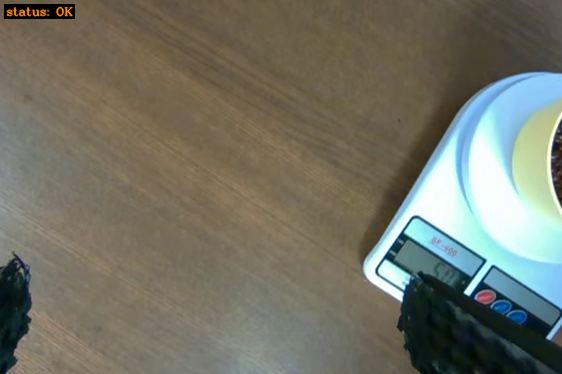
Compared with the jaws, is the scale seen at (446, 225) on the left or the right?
right

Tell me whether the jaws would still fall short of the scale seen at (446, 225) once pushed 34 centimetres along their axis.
No.

